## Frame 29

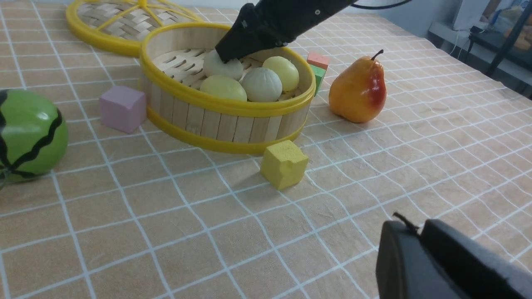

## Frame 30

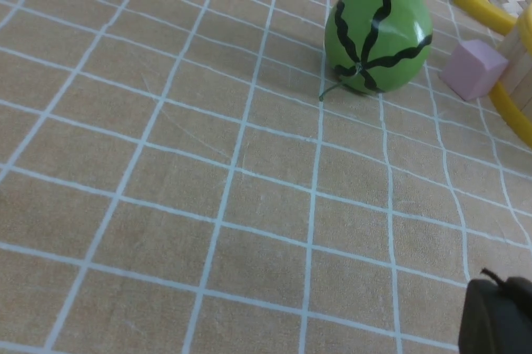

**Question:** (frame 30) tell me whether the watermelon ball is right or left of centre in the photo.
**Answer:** Right.

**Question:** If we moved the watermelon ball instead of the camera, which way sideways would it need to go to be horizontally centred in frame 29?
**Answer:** Right.

